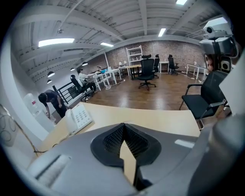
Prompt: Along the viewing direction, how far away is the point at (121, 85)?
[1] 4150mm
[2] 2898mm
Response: 2

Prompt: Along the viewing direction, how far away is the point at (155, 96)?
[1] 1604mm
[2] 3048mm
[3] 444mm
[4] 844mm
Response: 1

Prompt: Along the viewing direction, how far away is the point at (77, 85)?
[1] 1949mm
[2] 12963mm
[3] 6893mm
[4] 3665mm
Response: 1

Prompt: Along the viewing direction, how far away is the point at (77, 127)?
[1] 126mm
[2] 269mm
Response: 2

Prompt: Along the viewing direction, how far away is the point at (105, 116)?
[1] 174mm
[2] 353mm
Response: 2

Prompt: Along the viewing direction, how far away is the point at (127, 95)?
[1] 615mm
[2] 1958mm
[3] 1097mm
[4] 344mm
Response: 2

